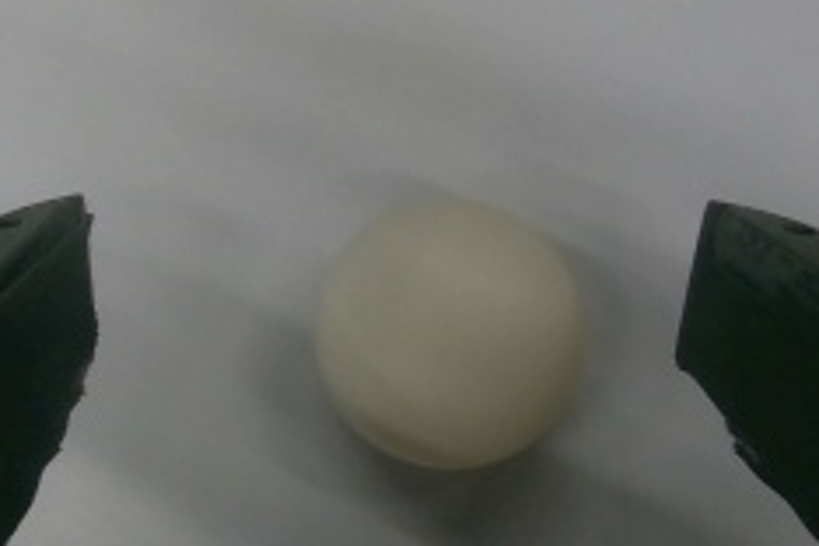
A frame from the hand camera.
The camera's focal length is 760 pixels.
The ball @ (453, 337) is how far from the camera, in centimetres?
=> 10.1 cm.
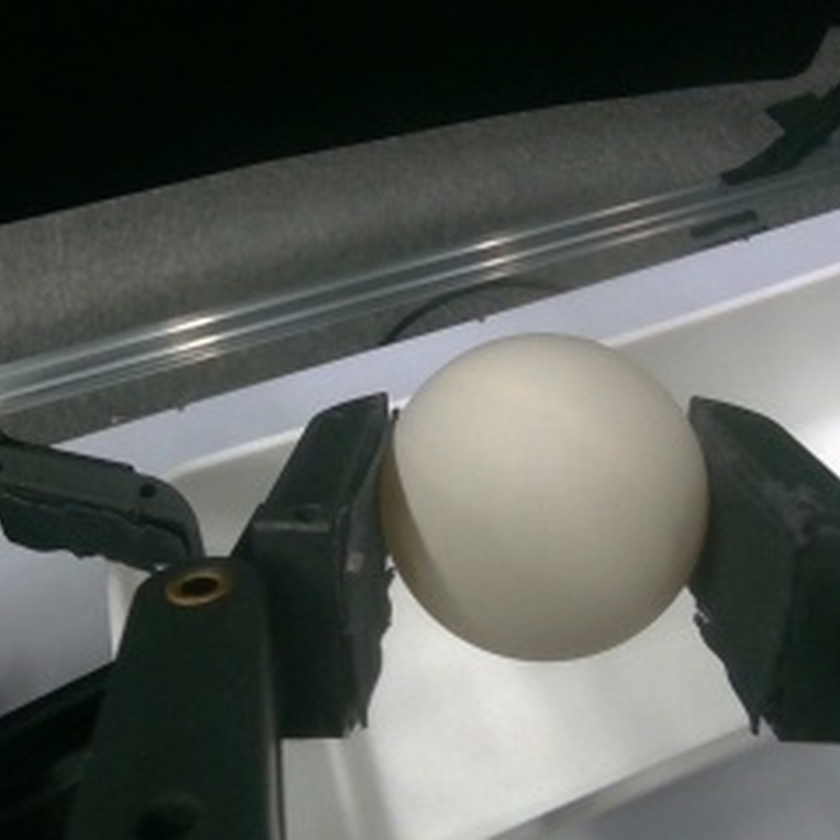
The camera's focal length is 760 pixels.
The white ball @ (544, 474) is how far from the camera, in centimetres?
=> 8.6 cm.
